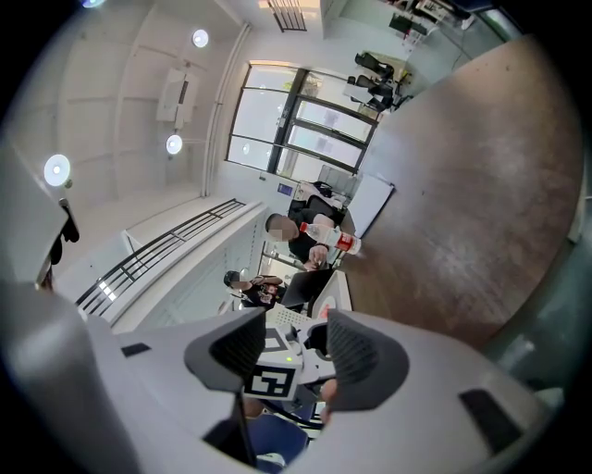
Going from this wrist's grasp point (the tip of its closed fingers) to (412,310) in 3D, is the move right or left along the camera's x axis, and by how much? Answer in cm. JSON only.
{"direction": "right", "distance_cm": 19.7}

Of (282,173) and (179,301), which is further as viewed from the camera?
(282,173)

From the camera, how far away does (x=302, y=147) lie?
3584 millimetres

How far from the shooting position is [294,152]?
367.2 centimetres

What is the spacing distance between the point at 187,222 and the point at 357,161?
472.5cm

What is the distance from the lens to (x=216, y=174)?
416.9 centimetres

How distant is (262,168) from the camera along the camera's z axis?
4050 millimetres

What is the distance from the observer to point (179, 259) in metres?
1.836

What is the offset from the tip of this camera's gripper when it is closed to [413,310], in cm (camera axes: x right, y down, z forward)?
(19.7, 6.2, 6.9)

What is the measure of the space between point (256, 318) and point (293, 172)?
173.09 inches

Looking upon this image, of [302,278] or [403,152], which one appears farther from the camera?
[302,278]

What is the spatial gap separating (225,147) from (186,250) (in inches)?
149.57

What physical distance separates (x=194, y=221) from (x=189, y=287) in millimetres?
1673

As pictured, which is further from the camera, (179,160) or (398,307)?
(179,160)

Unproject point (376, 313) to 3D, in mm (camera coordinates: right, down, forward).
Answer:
(172, 161, 264)

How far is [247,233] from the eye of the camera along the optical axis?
13.726ft

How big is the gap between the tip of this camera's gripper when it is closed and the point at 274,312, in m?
0.516

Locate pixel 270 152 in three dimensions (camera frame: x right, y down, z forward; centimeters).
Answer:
(-81.1, -263.9, 375.7)

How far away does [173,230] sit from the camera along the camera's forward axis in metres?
2.500

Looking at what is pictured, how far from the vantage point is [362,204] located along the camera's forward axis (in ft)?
1.827

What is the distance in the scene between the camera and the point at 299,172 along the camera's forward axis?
12.879 feet

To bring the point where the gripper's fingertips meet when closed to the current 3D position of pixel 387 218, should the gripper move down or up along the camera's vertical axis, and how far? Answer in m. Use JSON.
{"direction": "up", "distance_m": 0.117}

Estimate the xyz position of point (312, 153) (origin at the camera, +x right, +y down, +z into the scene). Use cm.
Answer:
(41.6, -248.0, 360.1)

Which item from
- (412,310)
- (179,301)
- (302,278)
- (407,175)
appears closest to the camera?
(412,310)

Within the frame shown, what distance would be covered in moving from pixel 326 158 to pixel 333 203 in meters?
1.555

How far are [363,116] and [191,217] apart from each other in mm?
5316

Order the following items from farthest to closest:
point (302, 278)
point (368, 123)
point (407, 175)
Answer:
1. point (368, 123)
2. point (302, 278)
3. point (407, 175)
